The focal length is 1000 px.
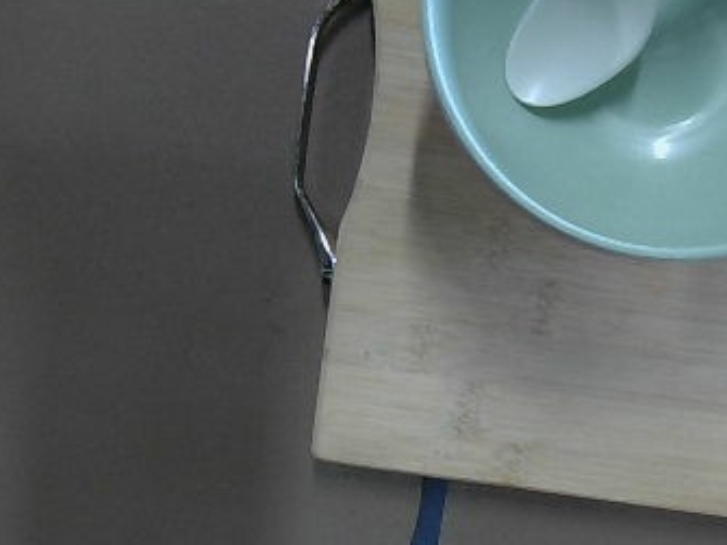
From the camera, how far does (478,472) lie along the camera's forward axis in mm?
339

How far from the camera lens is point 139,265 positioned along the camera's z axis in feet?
1.172

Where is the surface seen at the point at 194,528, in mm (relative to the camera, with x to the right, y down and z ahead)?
(-59, 90, 356)

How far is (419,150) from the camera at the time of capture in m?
0.340

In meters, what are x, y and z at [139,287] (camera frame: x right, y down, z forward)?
(-0.076, 0.006, 0.357)

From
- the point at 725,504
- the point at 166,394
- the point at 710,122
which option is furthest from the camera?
the point at 166,394

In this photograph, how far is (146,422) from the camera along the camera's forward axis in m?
0.357

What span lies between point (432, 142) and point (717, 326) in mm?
115

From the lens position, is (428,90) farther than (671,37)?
Yes

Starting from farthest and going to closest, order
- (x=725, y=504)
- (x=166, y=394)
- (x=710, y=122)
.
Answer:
1. (x=166, y=394)
2. (x=725, y=504)
3. (x=710, y=122)

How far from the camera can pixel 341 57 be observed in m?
0.351

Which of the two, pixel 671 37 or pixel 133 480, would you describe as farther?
pixel 133 480

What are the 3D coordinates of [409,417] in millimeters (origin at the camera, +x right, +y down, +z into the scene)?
(15, 50, 340)

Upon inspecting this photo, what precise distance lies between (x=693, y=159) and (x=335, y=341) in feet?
0.431

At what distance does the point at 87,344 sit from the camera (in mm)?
359

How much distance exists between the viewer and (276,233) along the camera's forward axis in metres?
0.353

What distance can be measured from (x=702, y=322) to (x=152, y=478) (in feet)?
0.650

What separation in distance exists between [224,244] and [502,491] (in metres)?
0.129

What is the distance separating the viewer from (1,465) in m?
0.361

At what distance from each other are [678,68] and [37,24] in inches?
8.41

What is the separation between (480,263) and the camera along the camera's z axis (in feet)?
1.110

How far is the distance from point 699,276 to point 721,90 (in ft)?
0.206

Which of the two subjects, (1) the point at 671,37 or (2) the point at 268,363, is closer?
(1) the point at 671,37
